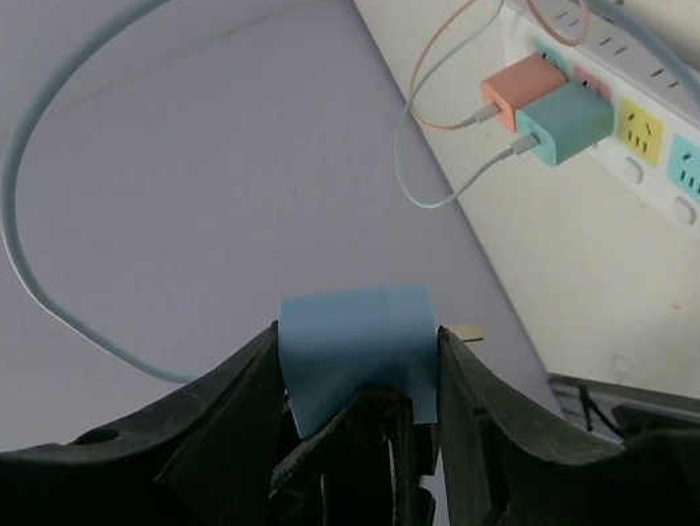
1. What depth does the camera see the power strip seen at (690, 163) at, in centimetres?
approximately 26.5 cm
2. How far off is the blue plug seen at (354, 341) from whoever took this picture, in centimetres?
approximately 13.5 cm
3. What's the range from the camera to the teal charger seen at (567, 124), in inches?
approximately 12.1 in
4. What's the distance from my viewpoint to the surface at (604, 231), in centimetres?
approximately 44.0 cm
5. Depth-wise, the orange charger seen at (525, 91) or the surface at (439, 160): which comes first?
the orange charger seen at (525, 91)
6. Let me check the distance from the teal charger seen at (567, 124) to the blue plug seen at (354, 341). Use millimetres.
approximately 237 mm
